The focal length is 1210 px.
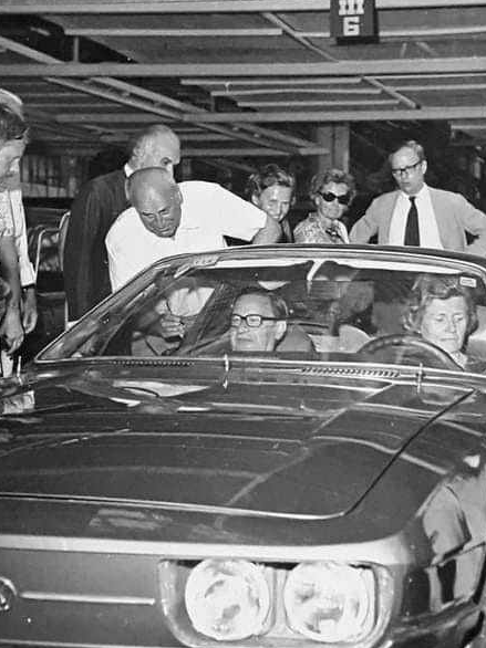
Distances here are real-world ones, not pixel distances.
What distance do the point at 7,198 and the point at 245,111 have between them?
305 inches

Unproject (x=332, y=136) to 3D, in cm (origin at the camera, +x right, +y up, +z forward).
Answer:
(109, 228, 1471)

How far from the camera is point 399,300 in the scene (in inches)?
163

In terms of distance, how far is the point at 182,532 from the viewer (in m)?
2.51

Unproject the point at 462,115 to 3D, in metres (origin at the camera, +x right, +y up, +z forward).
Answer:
(2.29, 2.19, 12.60)

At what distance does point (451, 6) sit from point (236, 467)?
236 inches

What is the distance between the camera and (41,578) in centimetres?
255

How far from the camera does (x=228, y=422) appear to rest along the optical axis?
10.3 ft

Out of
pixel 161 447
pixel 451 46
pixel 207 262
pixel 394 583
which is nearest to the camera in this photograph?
pixel 394 583

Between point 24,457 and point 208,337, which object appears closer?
point 24,457

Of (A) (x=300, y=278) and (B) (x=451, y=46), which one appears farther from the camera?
(B) (x=451, y=46)

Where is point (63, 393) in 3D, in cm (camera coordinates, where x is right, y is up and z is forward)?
(-53, -20, 358)

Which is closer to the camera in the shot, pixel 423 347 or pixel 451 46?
pixel 423 347

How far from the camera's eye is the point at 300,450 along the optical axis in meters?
2.89

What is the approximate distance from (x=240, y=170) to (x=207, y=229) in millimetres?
13013

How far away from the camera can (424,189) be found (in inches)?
285

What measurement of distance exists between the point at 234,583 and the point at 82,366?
5.27ft

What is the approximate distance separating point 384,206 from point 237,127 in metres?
7.28

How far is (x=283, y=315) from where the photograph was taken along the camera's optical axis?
4159mm

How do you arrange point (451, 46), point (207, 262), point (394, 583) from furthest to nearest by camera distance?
point (451, 46), point (207, 262), point (394, 583)

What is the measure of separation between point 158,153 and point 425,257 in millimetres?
2080

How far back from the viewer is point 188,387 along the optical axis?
3.61 meters

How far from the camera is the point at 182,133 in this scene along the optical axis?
14917 mm
